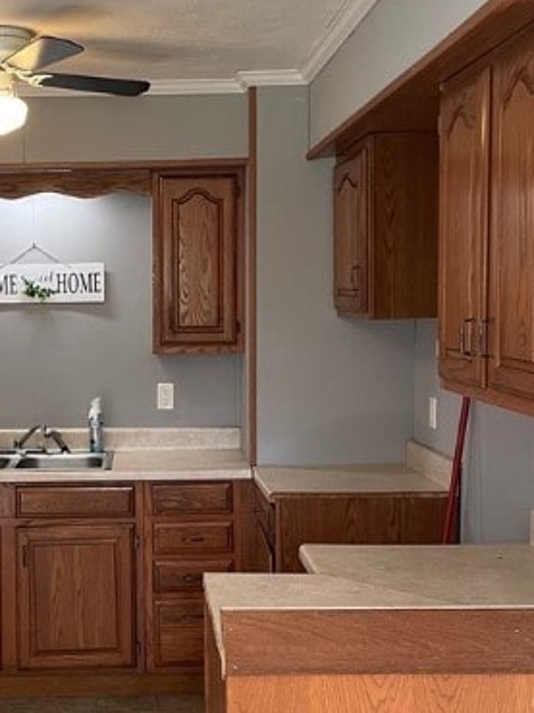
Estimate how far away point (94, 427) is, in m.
4.434
